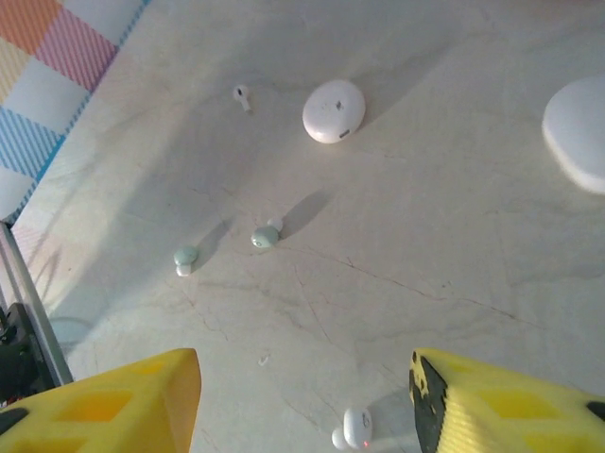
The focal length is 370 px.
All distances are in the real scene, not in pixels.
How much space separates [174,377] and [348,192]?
207mm

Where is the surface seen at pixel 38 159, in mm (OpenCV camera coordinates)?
(-432, -115, 612)

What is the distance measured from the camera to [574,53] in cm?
21.4

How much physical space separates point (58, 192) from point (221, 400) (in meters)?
0.425

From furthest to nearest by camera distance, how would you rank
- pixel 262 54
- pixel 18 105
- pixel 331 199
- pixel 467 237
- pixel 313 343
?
1. pixel 18 105
2. pixel 262 54
3. pixel 331 199
4. pixel 313 343
5. pixel 467 237

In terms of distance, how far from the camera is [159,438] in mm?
70

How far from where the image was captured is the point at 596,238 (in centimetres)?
18.2

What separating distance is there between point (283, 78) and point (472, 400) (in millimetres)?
329

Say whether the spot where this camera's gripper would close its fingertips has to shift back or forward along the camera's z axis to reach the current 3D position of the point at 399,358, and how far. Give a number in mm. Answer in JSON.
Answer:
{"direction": "forward", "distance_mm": 121}

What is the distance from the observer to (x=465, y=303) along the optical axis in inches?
8.04

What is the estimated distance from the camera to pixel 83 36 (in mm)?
579

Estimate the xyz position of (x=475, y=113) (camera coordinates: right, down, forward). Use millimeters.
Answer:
(113, -73, 234)

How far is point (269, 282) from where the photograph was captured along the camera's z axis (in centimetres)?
28.0

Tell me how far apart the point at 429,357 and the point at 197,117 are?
37.6 cm

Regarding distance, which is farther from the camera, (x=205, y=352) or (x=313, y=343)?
(x=205, y=352)

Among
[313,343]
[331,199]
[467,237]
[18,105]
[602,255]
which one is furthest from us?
[18,105]

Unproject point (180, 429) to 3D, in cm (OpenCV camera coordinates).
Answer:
(-2.6, 4.4, 8.1)

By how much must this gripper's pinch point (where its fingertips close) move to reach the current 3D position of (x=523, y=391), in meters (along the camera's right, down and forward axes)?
(0.041, -0.004, -0.024)

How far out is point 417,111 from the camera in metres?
0.257

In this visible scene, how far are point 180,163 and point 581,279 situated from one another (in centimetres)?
34.8

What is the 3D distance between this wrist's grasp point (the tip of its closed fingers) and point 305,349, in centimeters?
16.1

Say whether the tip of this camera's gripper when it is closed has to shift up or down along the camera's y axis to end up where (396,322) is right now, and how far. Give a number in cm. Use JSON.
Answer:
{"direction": "down", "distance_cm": 2.1}

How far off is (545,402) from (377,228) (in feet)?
0.606

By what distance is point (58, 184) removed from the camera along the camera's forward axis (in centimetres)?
53.5

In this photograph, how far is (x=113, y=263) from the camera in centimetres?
39.7

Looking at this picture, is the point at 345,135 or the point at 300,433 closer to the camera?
the point at 300,433

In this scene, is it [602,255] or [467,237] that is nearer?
[602,255]
